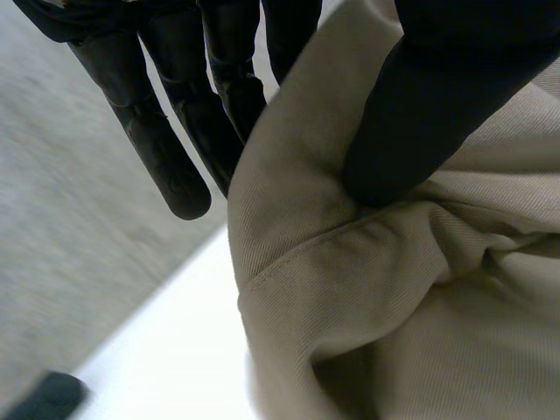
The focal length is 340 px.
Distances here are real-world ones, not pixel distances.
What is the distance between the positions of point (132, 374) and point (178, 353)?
3.35 inches

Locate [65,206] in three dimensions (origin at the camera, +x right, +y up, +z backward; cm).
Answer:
(-37.9, 1.2, -60.0)

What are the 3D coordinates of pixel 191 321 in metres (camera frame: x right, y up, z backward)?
(-0.126, -0.152, -0.480)

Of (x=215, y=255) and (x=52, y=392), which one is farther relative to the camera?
(x=215, y=255)

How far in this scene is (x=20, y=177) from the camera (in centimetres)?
56.8

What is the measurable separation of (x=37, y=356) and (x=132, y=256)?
215mm

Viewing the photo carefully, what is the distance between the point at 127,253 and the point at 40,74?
1.133 feet

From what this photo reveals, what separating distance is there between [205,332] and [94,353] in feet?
1.020

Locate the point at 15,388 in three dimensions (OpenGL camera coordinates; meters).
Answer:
(-0.425, -0.281, -0.546)

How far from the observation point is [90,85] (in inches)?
24.86

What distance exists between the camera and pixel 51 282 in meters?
0.580

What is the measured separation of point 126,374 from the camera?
0.467 m

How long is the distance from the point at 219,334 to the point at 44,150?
1.493 ft

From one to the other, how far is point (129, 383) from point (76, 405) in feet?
0.247

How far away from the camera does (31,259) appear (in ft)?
1.866

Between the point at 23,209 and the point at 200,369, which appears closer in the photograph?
the point at 200,369

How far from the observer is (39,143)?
0.584 meters

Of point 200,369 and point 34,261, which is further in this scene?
point 34,261

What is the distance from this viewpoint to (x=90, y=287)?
61.2cm

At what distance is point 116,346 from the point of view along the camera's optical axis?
1.897 feet

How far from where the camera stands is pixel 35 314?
22.27 inches
